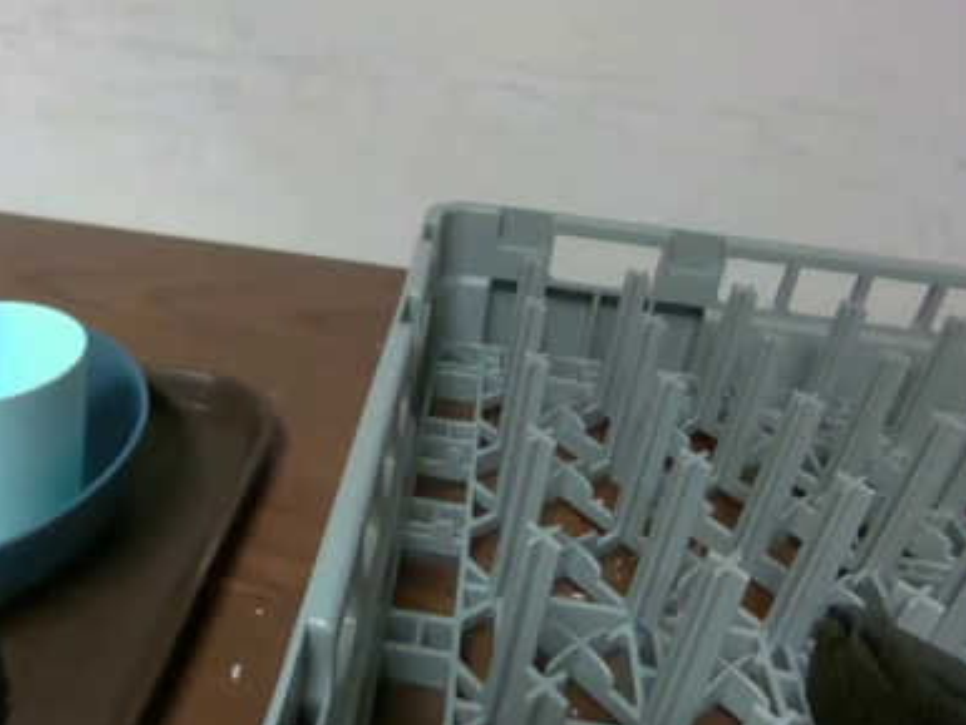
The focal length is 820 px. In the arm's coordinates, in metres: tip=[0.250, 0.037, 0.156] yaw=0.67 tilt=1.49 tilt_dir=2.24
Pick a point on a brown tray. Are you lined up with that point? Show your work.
Brown tray: pixel (91, 628)
Where the gripper would land if lowered straight down: below the image
Offset right in the image: about -0.103 m
Offset up in the image: about 0.154 m
Image right, in the arm's axes = (cos(yaw), sin(yaw)) = (cos(0.67), sin(0.67)) = (0.784, 0.621)
Image up, in the arm's axes = (-sin(yaw), cos(yaw)) = (-0.621, 0.784)
Move = offset right * image right + offset up * image up = -0.103 * (0.784, 0.621) + 0.154 * (-0.621, 0.784) = (-0.176, 0.057) m
Goal = tip + move = (0.250, 0.037) + (-0.176, 0.057) = (0.074, 0.094) m
Distance to move = sqrt((-0.176)^2 + 0.057^2) = 0.185 m
Lined up (within 0.02 m)? 0.185 >= 0.02, so no
